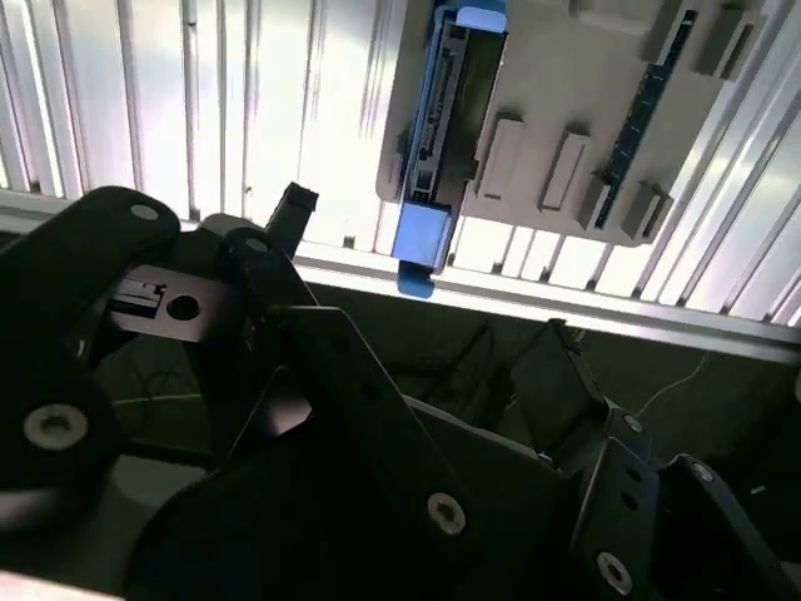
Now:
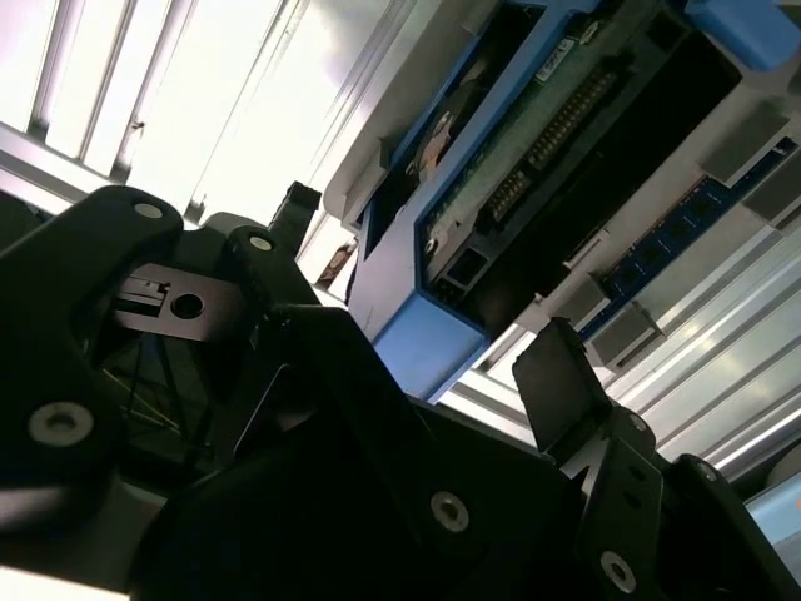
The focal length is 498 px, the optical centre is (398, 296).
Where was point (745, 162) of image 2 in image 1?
[665, 42]
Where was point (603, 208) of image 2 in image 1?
[476, 121]
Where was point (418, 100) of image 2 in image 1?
[413, 100]
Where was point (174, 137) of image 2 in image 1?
[271, 187]
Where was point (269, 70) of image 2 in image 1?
[313, 121]
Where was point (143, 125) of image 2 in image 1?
[250, 188]
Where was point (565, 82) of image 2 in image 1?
[436, 68]
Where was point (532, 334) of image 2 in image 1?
[571, 238]
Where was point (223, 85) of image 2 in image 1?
[289, 142]
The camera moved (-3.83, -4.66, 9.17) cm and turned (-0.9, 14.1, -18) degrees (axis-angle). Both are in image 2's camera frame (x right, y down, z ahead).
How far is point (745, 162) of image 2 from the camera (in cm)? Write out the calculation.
In image 1: (665, 42)
Lens distortion: small
Corrected for the turn = (665, 42) rotated by (0.9, -14.1, 18) degrees = (583, 128)
Parallax in x = 583 - 745 = -162 px
Pixels from centre = 583 - 398 = 185 px
Depth = (focal length * move right - pixels from centre * move ahead) / parallax = (498 * (-3.83) - 185 * 9.17) / (-162) = (-1907.34 - 1696.45) / (-162) = -3603.79 / (-162) = 22.2 cm
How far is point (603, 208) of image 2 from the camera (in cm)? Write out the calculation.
In image 1: (476, 121)
Lens distortion: small
Corrected for the turn = (476, 121) rotated by (0.9, -14.1, 18) degrees = (406, 129)
Parallax in x = 406 - 603 = -197 px
Pixels from centre = 406 - 398 = 8 px
Depth = (focal length * move right - pixels from centre * move ahead) / parallax = (498 * (-3.83) - 8 * 9.17) / (-197) = (-1907.34 - 73.36) / (-197) = -1980.7 / (-197) = 10.1 cm
